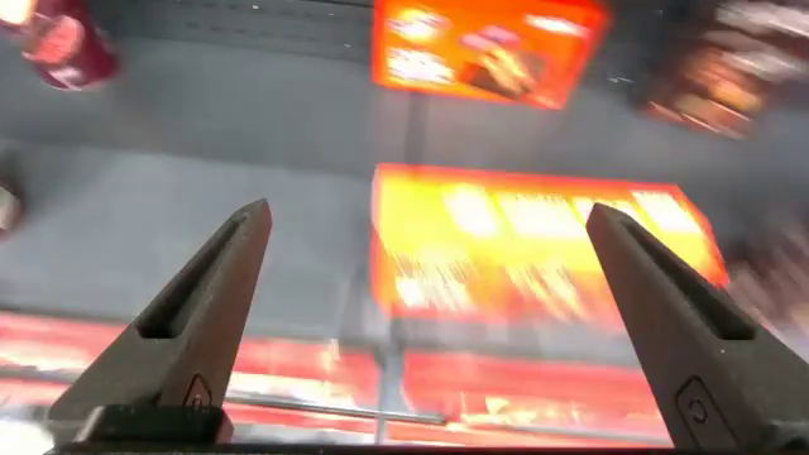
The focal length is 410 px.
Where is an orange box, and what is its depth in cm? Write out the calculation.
Pixel: (498, 51)
Endpoints: (373, 54), (590, 54)
Apparent span = 590 - 373 = 217 px
Physical span ≈ 22.8 cm
Depth = focal length × physical span / apparent span = 410 × 22.8 / 217 = 43.1 cm
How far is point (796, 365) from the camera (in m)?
0.069
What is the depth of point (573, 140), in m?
0.436
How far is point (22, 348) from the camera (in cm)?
29.0
